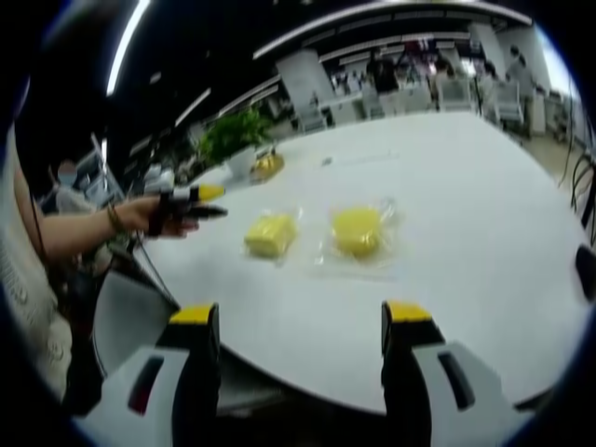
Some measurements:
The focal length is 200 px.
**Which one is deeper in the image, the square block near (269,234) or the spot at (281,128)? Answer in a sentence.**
The more distant is the spot at (281,128).

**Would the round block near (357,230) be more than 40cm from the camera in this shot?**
no

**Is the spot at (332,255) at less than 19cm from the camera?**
no

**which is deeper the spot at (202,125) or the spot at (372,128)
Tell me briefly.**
Probably the spot at (202,125).

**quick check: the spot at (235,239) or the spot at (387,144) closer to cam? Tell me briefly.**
the spot at (235,239)

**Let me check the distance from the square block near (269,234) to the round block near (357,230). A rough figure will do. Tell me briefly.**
Around 16cm, point to point.

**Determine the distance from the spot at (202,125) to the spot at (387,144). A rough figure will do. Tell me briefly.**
Around 573cm.

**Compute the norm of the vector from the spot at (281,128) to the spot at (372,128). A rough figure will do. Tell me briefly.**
About 437cm.

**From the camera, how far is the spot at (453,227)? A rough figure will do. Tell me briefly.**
About 24cm.

